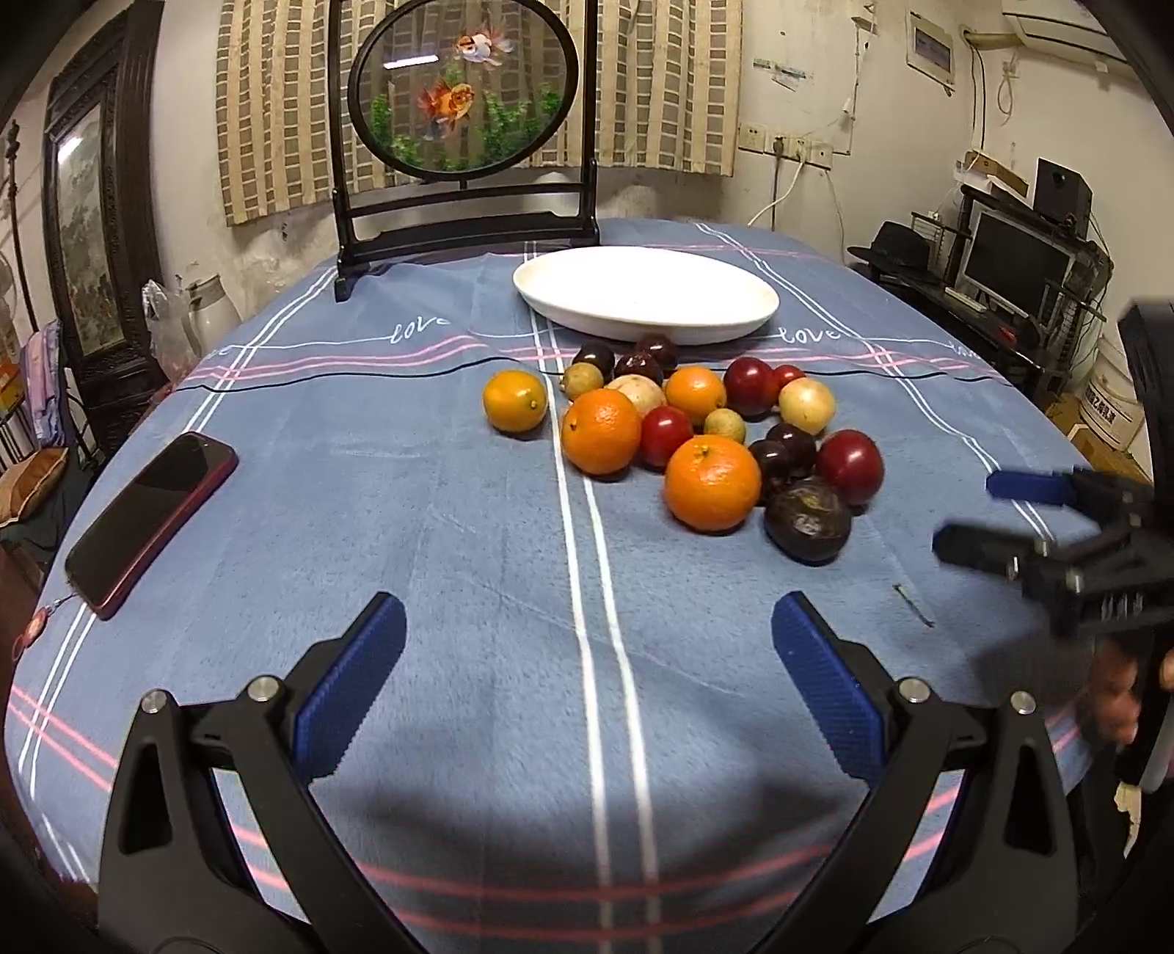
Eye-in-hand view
1. Reading the scene left to right like a line of text, which comes first, the round goldfish screen or the large orange at 712,483?
the round goldfish screen
2. Splitting the image with a vertical line between the round goldfish screen and the large orange at 712,483, is the round goldfish screen in the left or right part?
left
3. Which side of the image, right or left, is farther from the red plum?
left
